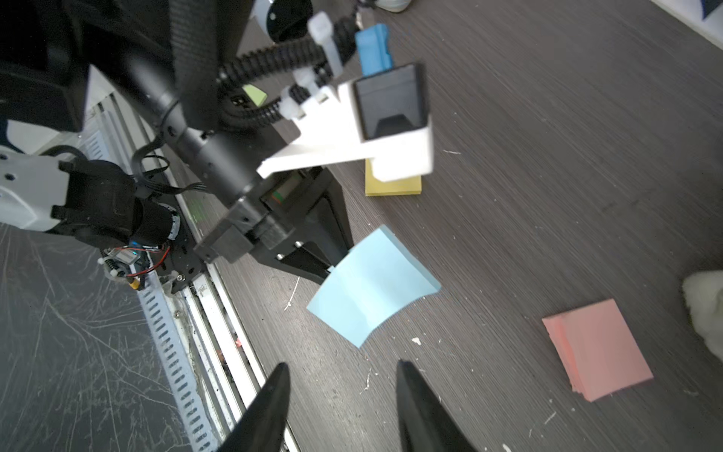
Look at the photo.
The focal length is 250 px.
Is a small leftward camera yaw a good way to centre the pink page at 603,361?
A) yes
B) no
B)
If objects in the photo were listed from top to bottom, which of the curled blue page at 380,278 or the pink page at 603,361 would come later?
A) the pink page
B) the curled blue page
A)
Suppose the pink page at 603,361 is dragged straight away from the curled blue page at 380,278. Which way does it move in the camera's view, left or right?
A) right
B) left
A)
